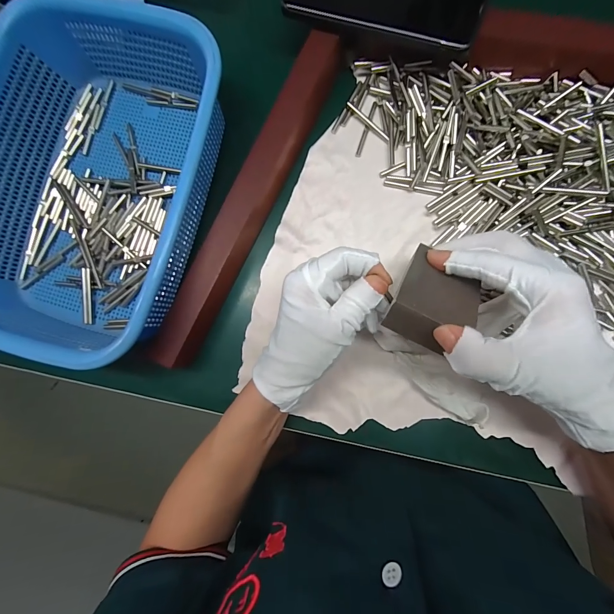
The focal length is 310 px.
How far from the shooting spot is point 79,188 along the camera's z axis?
12.32 inches

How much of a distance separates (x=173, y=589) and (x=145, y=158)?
0.362 m

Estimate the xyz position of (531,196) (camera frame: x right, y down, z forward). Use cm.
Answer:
(18.8, -9.2, 25.7)

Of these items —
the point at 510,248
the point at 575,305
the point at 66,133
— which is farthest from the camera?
the point at 66,133

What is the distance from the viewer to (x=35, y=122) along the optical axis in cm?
29.5

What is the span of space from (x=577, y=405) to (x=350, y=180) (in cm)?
23.8

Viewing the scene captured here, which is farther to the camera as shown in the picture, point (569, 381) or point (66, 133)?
point (66, 133)

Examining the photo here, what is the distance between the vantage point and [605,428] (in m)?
0.170

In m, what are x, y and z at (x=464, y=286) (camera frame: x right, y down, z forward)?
(0.104, -0.014, 0.204)

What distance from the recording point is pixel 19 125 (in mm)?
285

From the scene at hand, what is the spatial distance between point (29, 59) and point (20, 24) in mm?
26

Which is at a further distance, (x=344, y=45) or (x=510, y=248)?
(x=344, y=45)

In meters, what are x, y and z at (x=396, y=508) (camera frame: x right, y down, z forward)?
(0.055, 0.124, 0.188)

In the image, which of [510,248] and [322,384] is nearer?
[510,248]

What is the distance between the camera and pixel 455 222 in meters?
0.270

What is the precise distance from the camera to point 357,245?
0.939ft

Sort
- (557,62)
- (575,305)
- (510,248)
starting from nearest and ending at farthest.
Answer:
(575,305)
(510,248)
(557,62)

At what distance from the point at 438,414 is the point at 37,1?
474 mm

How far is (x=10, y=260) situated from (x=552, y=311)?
1.469 feet

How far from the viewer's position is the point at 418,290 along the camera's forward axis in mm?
193

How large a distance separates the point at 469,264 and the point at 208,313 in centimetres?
20.8

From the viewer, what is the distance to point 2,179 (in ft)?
0.930

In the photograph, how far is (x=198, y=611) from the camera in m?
0.187
